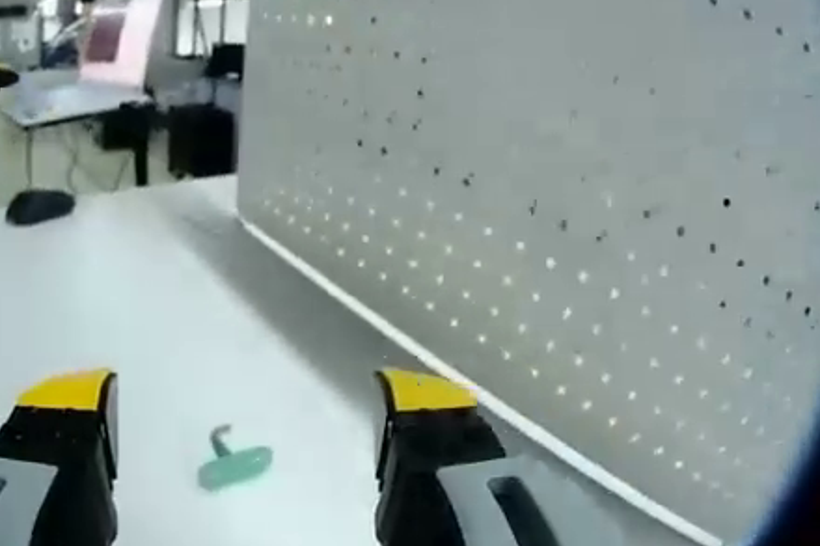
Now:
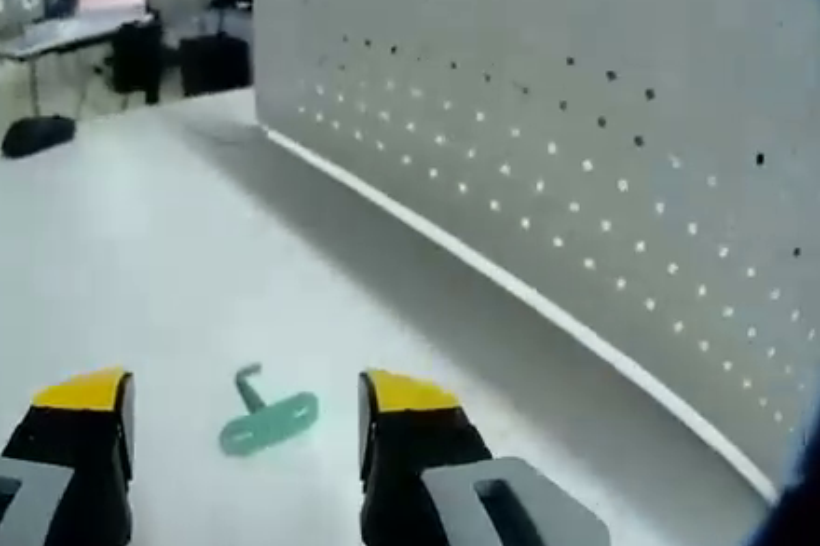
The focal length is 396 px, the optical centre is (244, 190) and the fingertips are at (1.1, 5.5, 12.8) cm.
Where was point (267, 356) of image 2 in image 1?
[237, 420]
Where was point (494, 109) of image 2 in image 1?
[464, 244]
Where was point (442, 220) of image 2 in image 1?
[407, 329]
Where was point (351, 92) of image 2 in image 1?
[332, 208]
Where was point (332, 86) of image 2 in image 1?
[314, 199]
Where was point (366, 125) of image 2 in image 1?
[346, 241]
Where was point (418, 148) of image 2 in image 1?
[393, 267]
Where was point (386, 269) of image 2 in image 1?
[347, 362]
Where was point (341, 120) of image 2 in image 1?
[323, 233]
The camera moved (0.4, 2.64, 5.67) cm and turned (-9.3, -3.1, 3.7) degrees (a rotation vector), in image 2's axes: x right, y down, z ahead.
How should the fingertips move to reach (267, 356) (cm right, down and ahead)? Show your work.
Match in image 1: (237, 420)
Lens distortion: too large to triangulate
Estimated depth ≈ 18.9 cm
Right of the camera ≈ 1.2 cm
Down from the camera ≈ 8.5 cm
Offset = (right, down, depth) - fingertips = (1.2, 8.5, 18.9) - (1.1, 5.5, 12.8) = (0.1, 3.0, 6.1) cm
Between the fingers? no
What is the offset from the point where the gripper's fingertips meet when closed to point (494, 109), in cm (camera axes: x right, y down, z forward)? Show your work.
Match in image 1: (464, 244)
Lens distortion: too large to triangulate
Estimated depth ≈ 19.9 cm
Right of the camera ≈ 15.0 cm
Down from the camera ≈ -4.9 cm
Offset = (right, down, depth) - fingertips = (15.0, -4.9, 19.9) - (1.1, 5.5, 12.8) = (13.9, -10.4, 7.1) cm
Between the fingers? no
